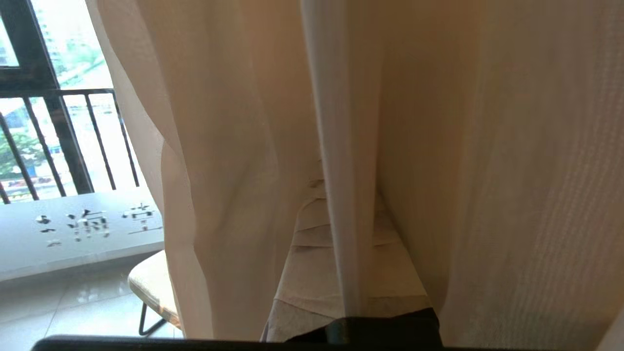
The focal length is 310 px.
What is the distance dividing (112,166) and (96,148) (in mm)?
126

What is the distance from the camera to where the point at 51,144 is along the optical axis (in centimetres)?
161.9

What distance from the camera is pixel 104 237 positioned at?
1.82m

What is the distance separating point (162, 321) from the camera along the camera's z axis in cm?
156.3

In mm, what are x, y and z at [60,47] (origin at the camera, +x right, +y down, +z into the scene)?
(-1237, -657, 1489)

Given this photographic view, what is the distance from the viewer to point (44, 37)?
1445 millimetres

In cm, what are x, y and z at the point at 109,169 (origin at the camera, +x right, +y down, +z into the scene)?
(-116.9, -7.3, 175.8)

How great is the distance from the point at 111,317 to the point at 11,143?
3.346 ft

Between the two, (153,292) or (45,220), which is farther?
(45,220)

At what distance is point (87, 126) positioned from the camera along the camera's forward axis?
165.0 centimetres

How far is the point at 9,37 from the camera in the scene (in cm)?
139.3

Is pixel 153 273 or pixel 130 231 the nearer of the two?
pixel 153 273

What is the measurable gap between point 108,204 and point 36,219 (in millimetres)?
375

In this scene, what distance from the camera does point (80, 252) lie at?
1827mm

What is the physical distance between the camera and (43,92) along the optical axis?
151.7 centimetres

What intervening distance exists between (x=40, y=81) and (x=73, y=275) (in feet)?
3.61

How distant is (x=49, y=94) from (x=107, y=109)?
0.25m

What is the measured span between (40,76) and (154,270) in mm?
1107

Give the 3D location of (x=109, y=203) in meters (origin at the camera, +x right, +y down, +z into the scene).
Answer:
(-1.239, 0.125, 1.864)

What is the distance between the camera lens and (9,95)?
1.47 m

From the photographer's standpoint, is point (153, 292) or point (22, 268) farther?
point (22, 268)
